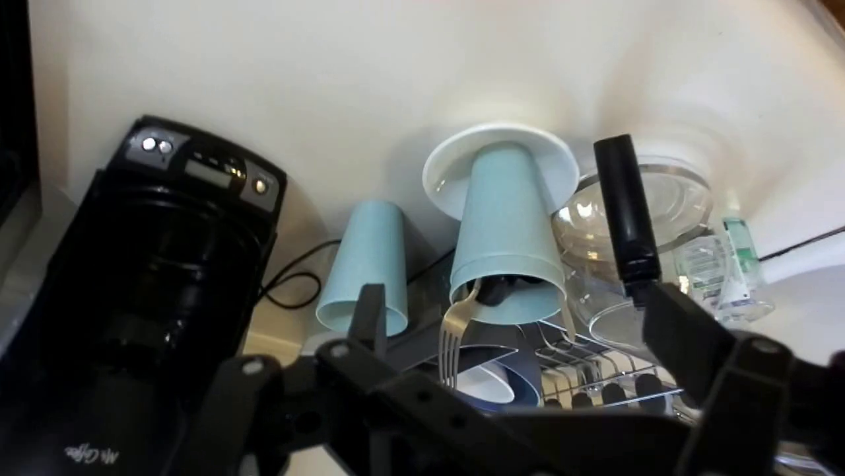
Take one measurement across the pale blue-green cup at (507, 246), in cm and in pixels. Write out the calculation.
Actual size ≈ 15.7 cm
Edges: (507, 143), (507, 324)
Size in the image = 324 - 143 = 181 px
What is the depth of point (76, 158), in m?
0.48
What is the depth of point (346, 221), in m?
0.54
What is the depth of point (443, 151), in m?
0.42
